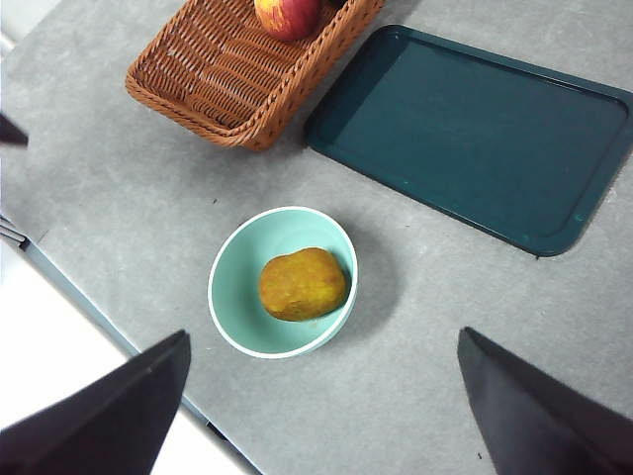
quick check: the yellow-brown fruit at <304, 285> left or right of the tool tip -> Left.
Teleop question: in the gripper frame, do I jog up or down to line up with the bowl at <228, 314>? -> Down.
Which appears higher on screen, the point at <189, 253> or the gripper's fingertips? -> The point at <189, 253>.
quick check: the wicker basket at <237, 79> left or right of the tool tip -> Left.
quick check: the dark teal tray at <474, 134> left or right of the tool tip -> Right.
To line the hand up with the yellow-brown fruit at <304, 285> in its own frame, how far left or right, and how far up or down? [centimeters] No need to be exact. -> Left by 2cm and down by 9cm.
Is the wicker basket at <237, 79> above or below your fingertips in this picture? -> Above.
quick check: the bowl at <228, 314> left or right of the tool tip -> Left.
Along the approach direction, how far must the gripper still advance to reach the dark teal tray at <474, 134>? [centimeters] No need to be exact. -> 30cm.
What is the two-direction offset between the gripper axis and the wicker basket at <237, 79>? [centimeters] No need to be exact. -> Left by 10cm and up by 5cm.
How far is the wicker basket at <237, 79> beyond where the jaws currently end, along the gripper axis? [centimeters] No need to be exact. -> 42cm.
